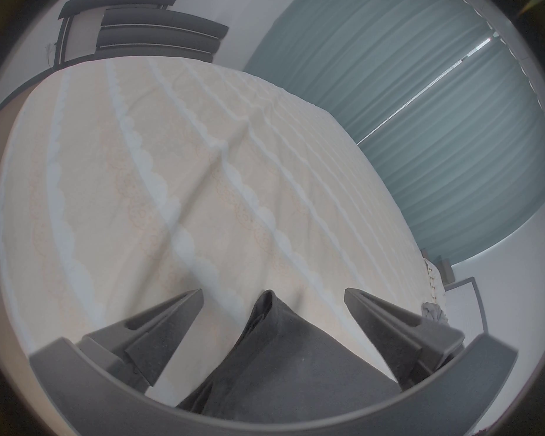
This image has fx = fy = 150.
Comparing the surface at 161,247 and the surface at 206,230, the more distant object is the surface at 206,230.
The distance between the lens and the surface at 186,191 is 4.3 inches.
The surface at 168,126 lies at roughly 4.8 inches from the camera.
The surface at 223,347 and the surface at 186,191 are 4.6 inches apart.
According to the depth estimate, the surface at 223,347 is 3.1 inches from the camera.
